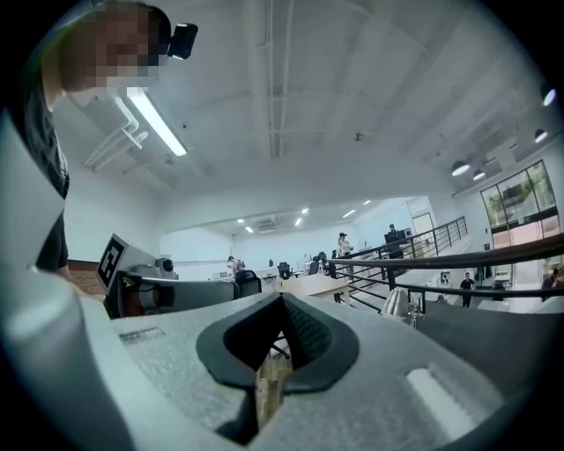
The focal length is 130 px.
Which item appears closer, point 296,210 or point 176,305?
point 176,305

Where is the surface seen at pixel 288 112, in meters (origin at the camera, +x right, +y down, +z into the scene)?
(0.075, -1.972, 1.891)

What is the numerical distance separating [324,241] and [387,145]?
3838 mm

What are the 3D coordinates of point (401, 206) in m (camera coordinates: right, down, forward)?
(4.529, -0.753, 4.140)

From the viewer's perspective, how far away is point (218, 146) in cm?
218.0

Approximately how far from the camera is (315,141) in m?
2.632

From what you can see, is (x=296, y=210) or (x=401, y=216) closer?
(x=296, y=210)

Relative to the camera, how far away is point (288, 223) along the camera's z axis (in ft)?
16.260

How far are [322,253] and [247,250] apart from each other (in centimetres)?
290.4

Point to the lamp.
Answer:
(397, 303)

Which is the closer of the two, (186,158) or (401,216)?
(186,158)

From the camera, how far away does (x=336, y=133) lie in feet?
8.005

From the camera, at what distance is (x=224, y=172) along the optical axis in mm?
2645

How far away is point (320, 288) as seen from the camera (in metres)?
1.595

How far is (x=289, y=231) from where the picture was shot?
16.681 ft

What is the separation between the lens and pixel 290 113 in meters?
1.915

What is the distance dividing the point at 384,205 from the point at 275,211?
4493 millimetres

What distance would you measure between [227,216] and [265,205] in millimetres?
788
